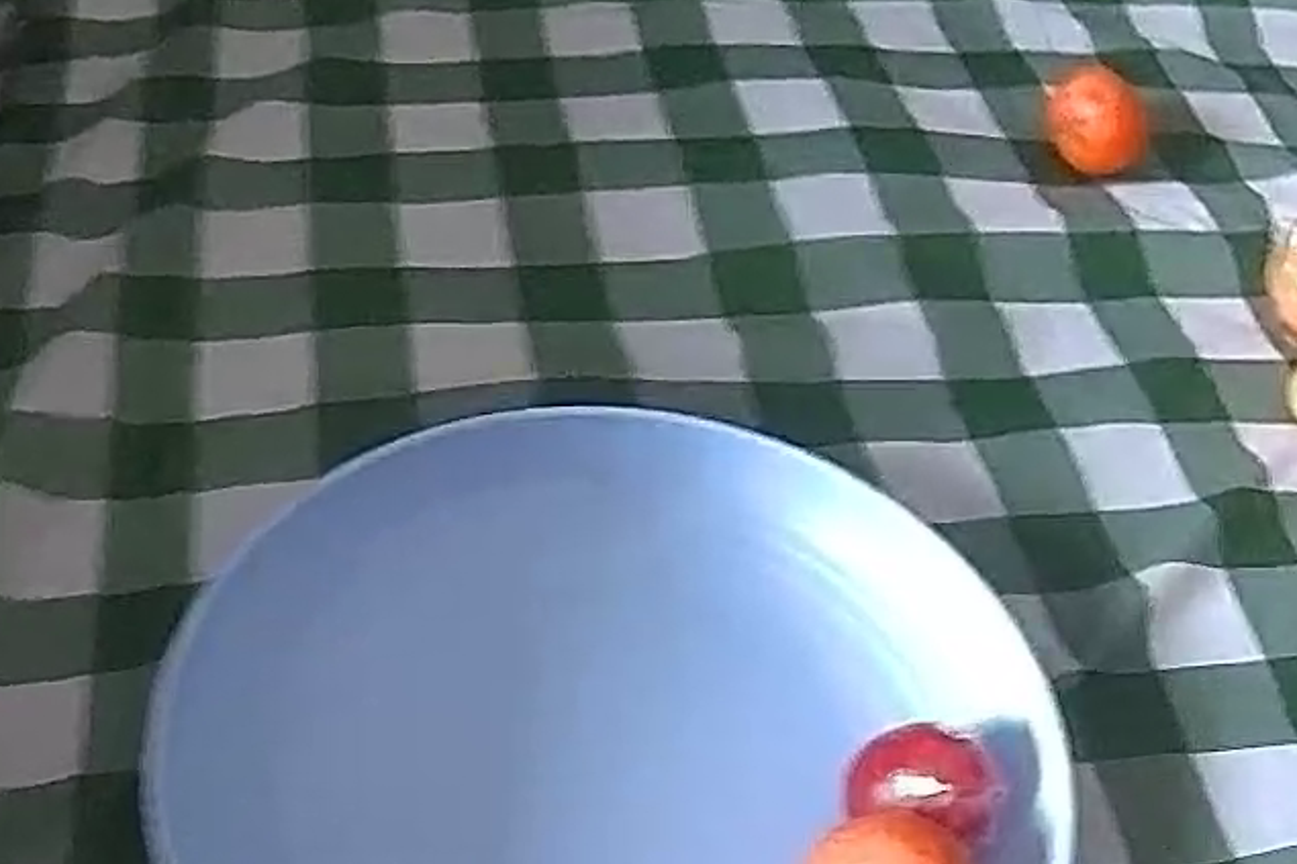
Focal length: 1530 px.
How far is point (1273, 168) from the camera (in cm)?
48.3
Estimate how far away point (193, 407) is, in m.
0.401
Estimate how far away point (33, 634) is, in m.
0.352
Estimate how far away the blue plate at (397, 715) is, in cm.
31.5
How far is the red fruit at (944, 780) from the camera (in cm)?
33.0
